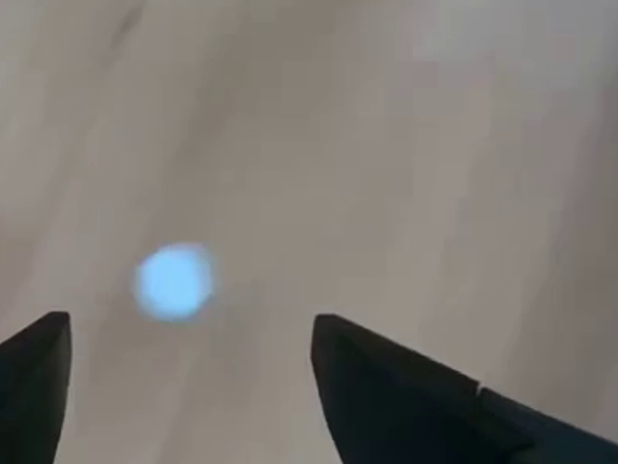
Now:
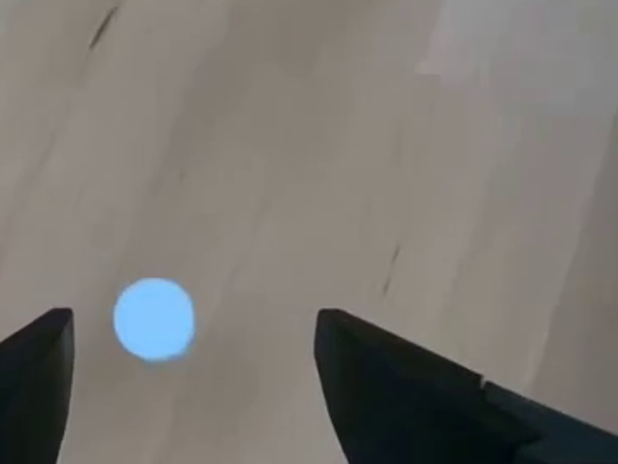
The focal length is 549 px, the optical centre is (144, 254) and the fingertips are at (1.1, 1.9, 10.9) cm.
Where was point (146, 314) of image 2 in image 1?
[168, 277]
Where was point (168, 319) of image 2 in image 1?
[186, 282]
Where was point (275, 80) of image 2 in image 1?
[280, 72]
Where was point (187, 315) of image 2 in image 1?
[203, 279]
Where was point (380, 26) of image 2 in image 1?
[376, 21]
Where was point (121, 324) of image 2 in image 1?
[145, 289]
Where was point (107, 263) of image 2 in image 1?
[132, 242]
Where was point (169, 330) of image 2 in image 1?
[186, 293]
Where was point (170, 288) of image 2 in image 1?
[189, 253]
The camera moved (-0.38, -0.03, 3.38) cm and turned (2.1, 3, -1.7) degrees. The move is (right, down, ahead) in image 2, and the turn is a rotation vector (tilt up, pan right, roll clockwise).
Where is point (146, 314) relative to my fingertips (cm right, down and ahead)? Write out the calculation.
Match in image 1: (168, 277)
Lens distortion: small, but the parallax is too slight for a reliable depth
Depth ~ 17.7 cm
Right of the camera = (x - centre x) * depth / focal length = (146 - 144) * 17.7 / 549 = 0.1 cm
Down from the camera = (y - centre y) * depth / focal length = (314 - 254) * 17.7 / 549 = 1.9 cm
From the fingertips = (right, down, depth) - fingertips = (0.1, 1.9, 17.7) - (1.1, 1.9, 10.9) = (-1.0, 0.0, 6.8) cm
Between the fingers? no
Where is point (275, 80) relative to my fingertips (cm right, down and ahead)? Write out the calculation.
Match in image 1: (280, 72)
Lens distortion: small
With the camera's turn undone = (280, 72) rotated by (-2.1, -3, 1.7) degrees = (253, 100)
Shift in x = 253 - 275 = -22 px
Pixels from centre = 253 - 144 = 109 px
Depth = (focal length * move right - pixels from centre * move ahead) / shift = (549 * (-0.38) - 109 * 3.38) / (-22) = (-208.62 - 368.42) / (-22) = -577.04 / (-22) = 26.2 cm
Right of the camera = (x - centre x) * depth / focal length = (275 - 144) * 26.2 / 549 = 6.3 cm
Down from the camera = (y - centre y) * depth / focal length = (80 - 254) * 26.2 / 549 = -8.3 cm
From the fingertips = (right, down, depth) - fingertips = (6.3, -8.3, 26.2) - (1.1, 1.9, 10.9) = (5.2, -10.2, 15.3) cm
Between the fingers? no
